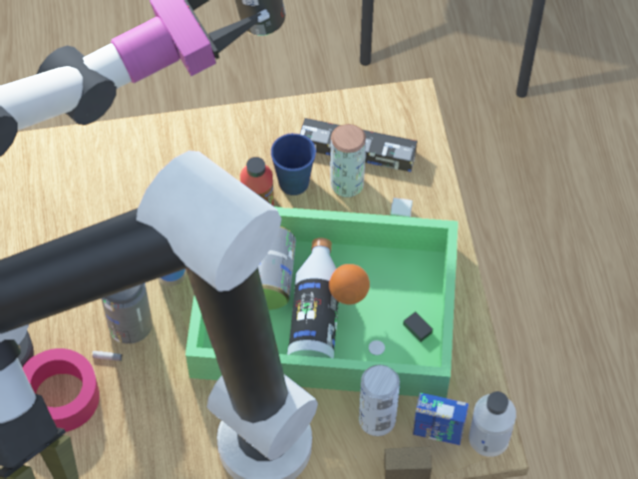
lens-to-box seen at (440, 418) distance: 219cm
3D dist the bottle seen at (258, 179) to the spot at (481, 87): 144cm
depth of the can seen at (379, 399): 214cm
